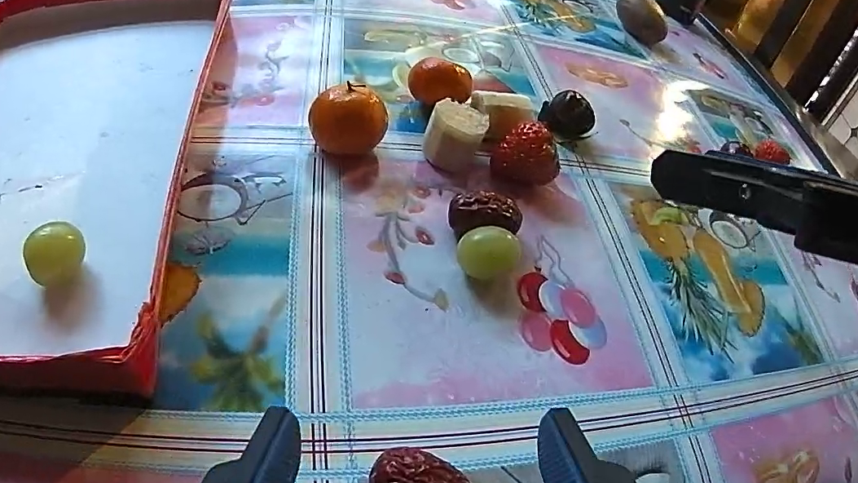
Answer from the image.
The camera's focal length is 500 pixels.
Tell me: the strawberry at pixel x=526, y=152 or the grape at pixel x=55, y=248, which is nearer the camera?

The grape.

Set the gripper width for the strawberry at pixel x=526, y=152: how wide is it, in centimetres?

3.1 centimetres.

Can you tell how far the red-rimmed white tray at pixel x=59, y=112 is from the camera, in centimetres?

21.0 centimetres.

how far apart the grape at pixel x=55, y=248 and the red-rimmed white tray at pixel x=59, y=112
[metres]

0.122 metres.

